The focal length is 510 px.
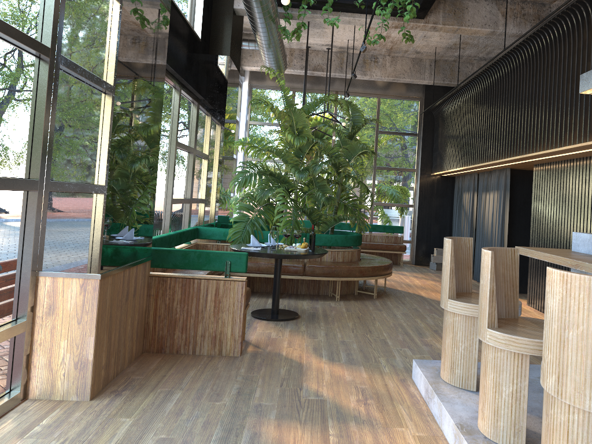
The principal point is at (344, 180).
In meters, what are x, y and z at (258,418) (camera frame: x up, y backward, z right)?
(-1.42, -3.07, -0.52)

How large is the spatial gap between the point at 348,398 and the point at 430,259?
818 cm

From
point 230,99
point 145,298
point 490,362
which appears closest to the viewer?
point 490,362

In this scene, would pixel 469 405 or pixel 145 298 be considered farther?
pixel 145 298

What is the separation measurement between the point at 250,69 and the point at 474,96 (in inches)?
189

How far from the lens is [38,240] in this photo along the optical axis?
3.16 meters

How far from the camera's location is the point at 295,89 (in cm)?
1152

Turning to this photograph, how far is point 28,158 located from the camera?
3.10 metres

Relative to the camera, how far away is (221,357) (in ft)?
13.7

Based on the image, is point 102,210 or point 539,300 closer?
point 102,210

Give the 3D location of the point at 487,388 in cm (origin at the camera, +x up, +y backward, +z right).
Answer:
(-109, -270, 75)

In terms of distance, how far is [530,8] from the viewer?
761cm

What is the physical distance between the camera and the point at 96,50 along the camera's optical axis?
3.24 m

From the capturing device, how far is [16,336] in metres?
3.09

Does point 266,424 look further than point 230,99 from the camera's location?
No

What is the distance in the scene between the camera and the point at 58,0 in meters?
3.21

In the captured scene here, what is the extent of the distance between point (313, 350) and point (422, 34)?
21.7 feet

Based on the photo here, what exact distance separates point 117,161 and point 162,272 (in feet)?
7.63

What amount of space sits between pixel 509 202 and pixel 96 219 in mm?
6480

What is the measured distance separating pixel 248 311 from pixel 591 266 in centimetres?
391

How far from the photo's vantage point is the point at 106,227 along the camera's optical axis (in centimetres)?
324

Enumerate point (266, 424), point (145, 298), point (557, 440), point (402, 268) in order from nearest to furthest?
point (557, 440) < point (266, 424) < point (145, 298) < point (402, 268)

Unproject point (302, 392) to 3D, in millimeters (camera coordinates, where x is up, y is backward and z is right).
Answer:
(-1453, -3519, -292)
